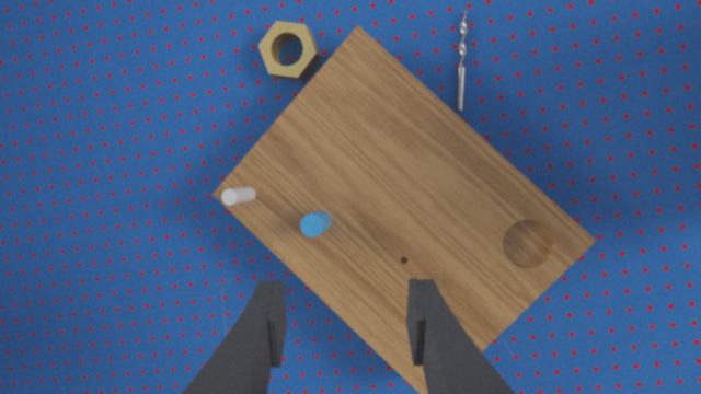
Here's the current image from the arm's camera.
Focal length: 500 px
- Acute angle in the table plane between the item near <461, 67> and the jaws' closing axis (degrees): 87°
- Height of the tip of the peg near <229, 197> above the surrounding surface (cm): 2.9 centimetres
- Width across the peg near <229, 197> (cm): 0.8 centimetres
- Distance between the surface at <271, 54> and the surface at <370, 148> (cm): 9.2 centimetres
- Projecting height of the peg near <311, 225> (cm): 2.3 centimetres
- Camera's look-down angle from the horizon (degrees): 81°
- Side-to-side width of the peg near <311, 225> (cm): 1.2 centimetres
